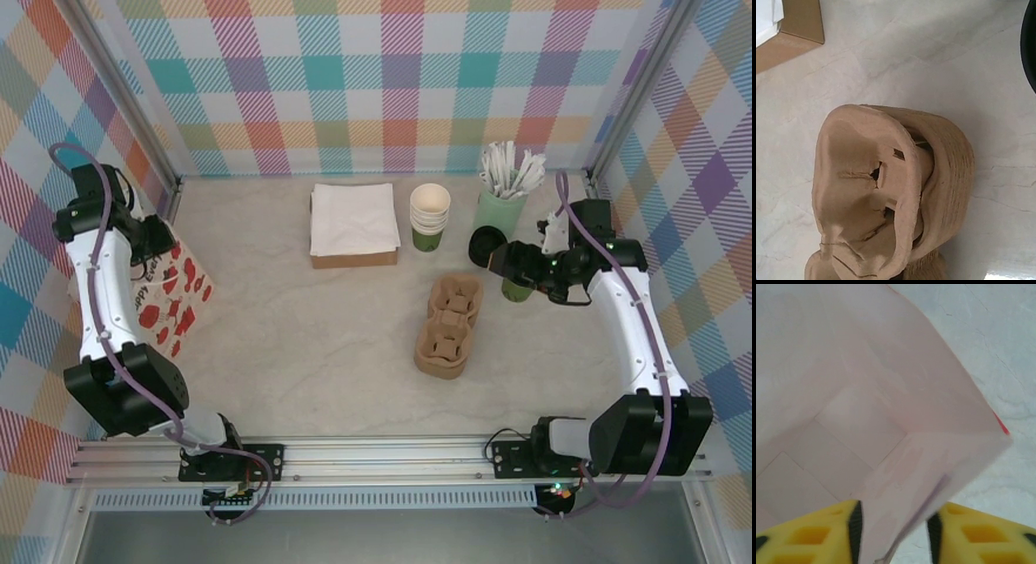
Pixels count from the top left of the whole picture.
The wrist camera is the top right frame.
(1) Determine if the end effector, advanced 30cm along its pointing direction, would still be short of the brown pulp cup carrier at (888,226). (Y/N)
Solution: N.
